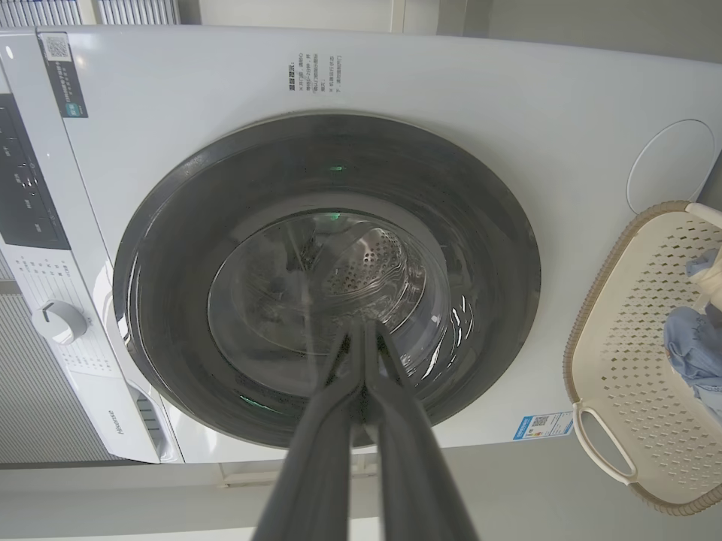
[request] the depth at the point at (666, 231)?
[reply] 38.9 centimetres
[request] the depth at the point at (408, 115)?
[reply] 34.3 centimetres
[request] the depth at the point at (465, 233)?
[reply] 37.9 centimetres
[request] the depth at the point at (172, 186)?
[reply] 31.6 centimetres
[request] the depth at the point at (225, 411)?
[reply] 46.5 centimetres
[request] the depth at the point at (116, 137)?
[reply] 32.5 centimetres
